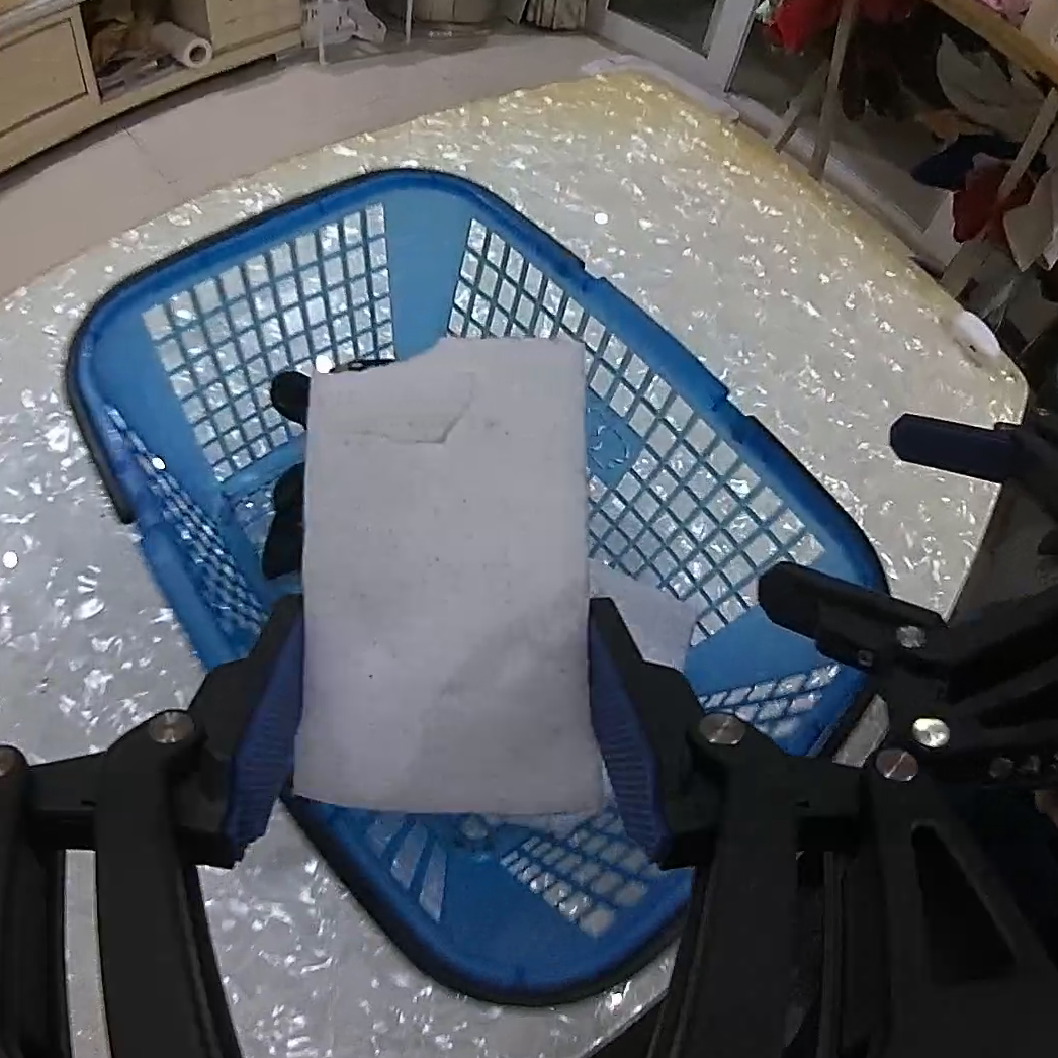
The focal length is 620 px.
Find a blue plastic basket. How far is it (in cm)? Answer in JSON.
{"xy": [383, 263], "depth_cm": 26.4}
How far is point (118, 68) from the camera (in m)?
1.219
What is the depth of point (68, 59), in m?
1.023
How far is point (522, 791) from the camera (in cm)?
9.4
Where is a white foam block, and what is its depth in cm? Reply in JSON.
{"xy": [445, 579], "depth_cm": 10.1}
